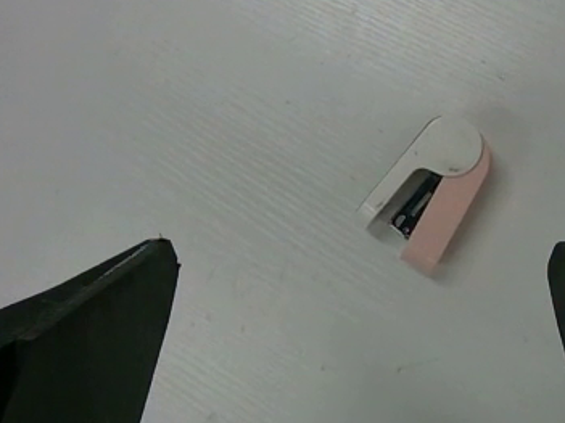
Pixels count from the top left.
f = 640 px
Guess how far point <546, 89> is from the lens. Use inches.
10.4
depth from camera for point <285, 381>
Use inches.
12.2
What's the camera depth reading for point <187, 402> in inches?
12.8
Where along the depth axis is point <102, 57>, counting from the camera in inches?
13.4
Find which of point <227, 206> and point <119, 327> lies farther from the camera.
point <227, 206>
